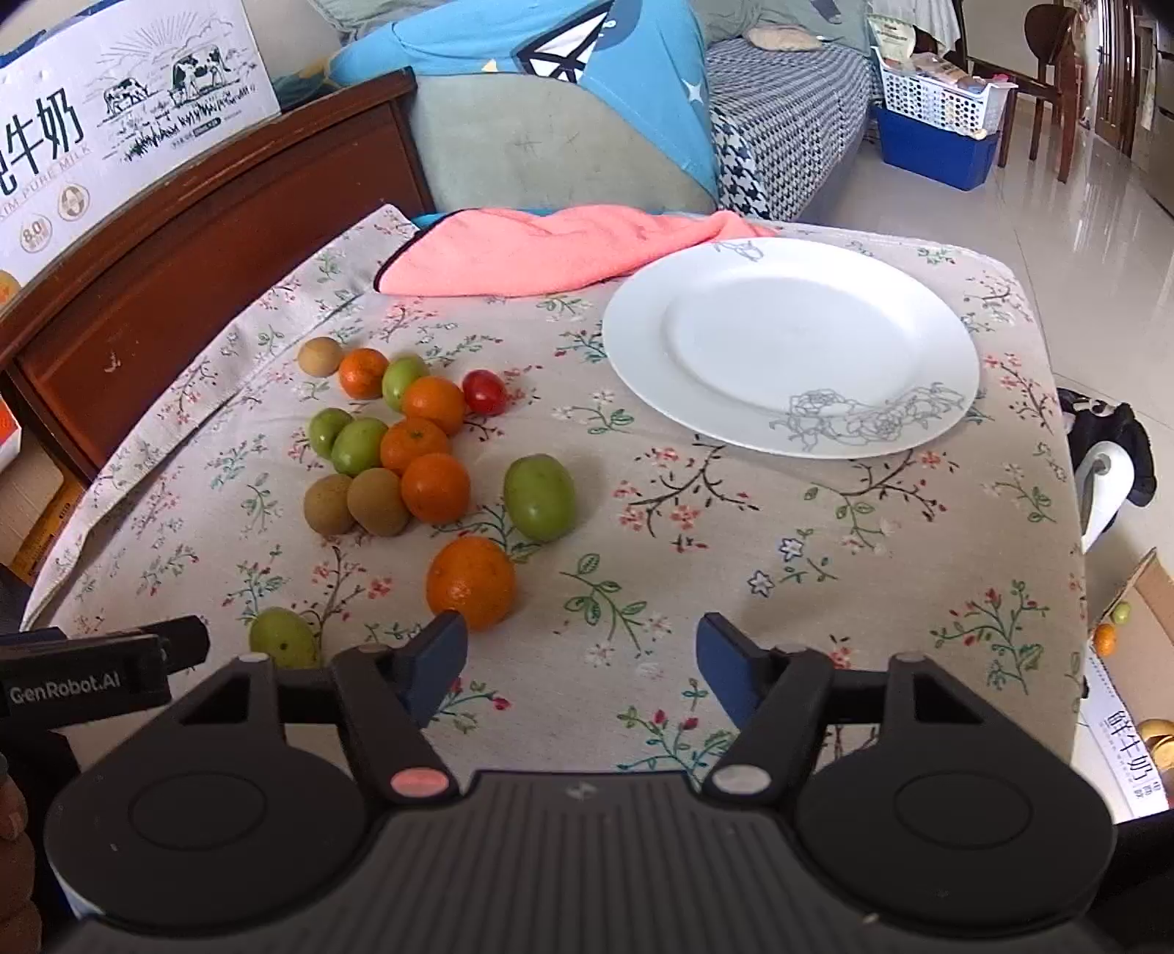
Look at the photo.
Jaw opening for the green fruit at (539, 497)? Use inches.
1.1 in
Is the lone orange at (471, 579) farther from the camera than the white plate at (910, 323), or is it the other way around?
the white plate
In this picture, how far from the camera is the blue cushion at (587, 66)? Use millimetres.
355 mm
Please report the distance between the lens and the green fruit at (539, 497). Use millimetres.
202 mm
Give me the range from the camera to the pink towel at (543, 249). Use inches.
13.7 in
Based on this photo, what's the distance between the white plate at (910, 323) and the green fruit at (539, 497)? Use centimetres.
23.2 cm
